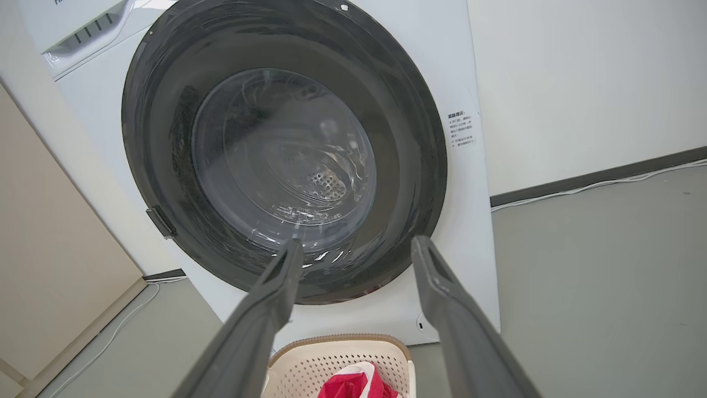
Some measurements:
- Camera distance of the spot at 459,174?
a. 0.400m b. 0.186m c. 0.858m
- a.
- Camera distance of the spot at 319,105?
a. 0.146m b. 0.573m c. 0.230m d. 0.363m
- d.
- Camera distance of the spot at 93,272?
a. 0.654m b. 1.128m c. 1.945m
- b.
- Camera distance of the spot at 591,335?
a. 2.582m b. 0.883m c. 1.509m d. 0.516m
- d.
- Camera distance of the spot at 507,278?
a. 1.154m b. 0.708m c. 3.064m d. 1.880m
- b.
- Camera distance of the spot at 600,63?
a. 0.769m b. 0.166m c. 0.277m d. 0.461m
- a.
